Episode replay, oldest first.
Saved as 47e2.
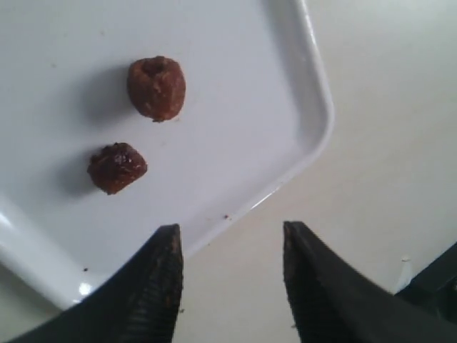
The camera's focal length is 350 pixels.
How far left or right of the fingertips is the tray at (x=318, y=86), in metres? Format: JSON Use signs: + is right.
{"right_m": 0.054}

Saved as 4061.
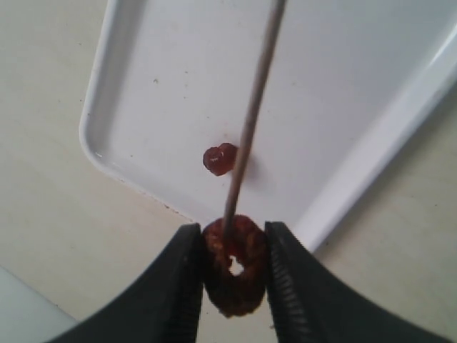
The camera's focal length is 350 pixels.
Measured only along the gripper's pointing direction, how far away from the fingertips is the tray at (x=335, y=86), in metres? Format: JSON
{"result_m": 0.105}

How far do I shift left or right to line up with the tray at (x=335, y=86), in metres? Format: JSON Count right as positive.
{"right_m": 0.061}

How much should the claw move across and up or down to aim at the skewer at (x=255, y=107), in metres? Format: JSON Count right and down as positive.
{"right_m": 0.016, "down_m": -0.023}

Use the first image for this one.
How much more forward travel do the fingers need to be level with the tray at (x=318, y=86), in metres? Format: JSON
{"result_m": 0.118}

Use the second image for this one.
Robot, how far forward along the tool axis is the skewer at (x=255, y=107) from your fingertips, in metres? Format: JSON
{"result_m": 0.115}

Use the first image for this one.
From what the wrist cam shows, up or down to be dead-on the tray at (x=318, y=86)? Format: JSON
{"result": "up"}

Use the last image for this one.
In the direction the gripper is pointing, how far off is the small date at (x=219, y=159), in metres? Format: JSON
{"result_m": 0.110}

